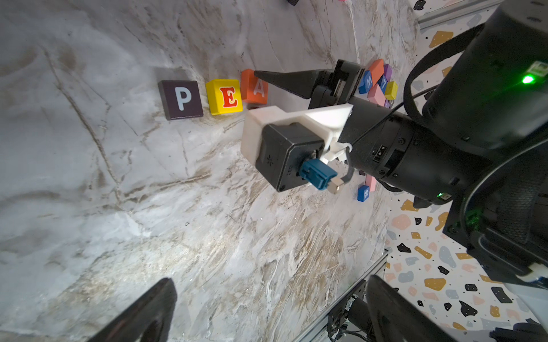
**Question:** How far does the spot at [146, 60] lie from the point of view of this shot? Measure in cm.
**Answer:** That's 15.8 centimeters.

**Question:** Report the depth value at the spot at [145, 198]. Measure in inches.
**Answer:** 6.9 inches from the camera.

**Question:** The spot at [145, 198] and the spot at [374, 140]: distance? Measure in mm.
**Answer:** It's about 204 millimeters.

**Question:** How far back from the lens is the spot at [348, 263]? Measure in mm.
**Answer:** Depth: 500 millimeters.

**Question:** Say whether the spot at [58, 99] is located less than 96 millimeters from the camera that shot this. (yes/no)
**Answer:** No

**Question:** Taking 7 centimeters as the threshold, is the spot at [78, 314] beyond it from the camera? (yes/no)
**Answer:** Yes

